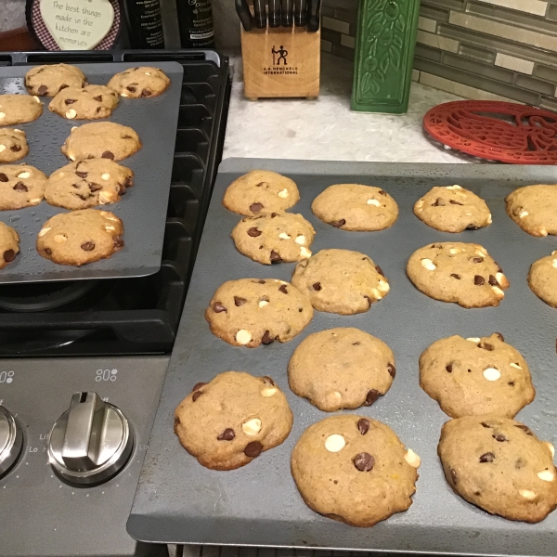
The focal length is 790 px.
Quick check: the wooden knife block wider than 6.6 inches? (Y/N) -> N.
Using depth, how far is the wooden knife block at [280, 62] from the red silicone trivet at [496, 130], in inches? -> 12.3
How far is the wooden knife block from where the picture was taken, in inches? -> 43.6
